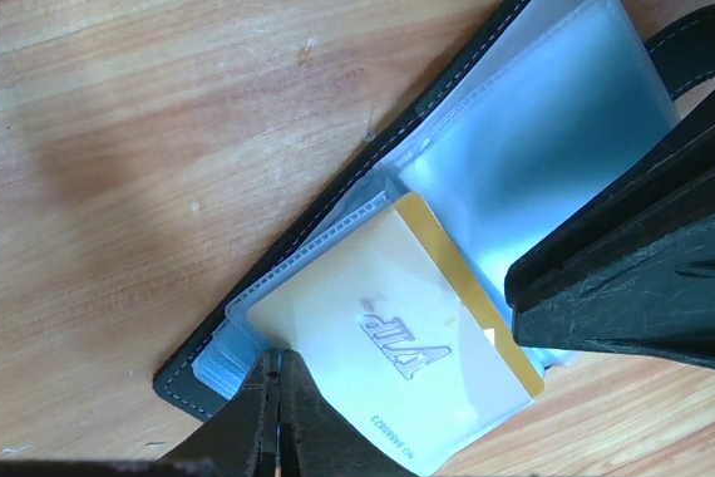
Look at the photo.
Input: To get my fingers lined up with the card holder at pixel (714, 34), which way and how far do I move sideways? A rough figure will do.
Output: About 11 cm right, I think.
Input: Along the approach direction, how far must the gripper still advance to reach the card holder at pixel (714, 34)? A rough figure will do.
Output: Estimated 6 cm.
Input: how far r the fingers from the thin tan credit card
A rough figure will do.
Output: It's 3 cm.
